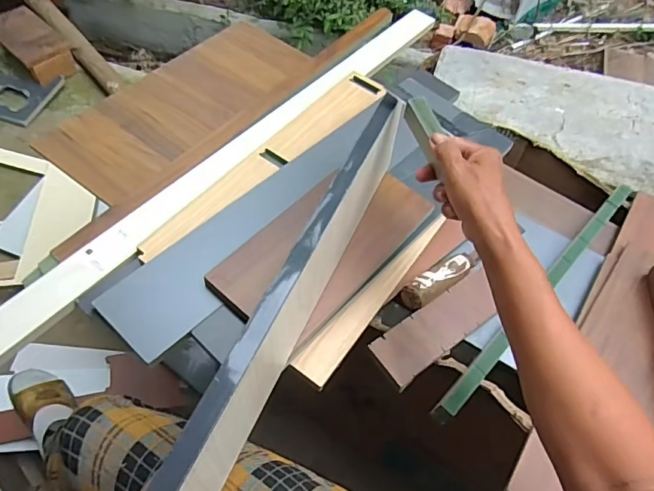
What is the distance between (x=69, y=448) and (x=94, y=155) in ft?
1.332

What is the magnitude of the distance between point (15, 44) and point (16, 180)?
46.7cm

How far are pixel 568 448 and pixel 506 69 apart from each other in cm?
149.0

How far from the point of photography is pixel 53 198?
4.024 ft

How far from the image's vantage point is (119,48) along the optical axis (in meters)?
1.874

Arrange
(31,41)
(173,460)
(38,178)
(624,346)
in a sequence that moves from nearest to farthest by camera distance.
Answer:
(173,460)
(624,346)
(38,178)
(31,41)

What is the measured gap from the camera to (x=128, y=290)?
50.5cm

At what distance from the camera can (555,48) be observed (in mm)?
1716

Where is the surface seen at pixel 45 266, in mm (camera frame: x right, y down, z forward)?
(-327, 25, 547)

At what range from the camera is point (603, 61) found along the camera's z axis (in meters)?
1.689

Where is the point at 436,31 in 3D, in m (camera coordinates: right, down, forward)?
(0.406, -0.794, 1.743)

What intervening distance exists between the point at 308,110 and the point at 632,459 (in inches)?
22.83

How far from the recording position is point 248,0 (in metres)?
1.776

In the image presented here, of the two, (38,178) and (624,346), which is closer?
(624,346)

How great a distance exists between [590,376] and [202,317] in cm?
36.0

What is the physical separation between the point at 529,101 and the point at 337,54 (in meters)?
0.955

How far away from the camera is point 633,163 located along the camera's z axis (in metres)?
1.395

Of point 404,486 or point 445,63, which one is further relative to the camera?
point 445,63

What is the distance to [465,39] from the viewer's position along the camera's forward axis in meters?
1.729

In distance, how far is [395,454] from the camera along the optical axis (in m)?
0.988

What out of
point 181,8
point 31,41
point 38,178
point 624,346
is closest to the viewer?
point 624,346

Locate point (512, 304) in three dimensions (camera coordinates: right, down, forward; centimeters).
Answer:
(15.1, 4.8, 38.2)
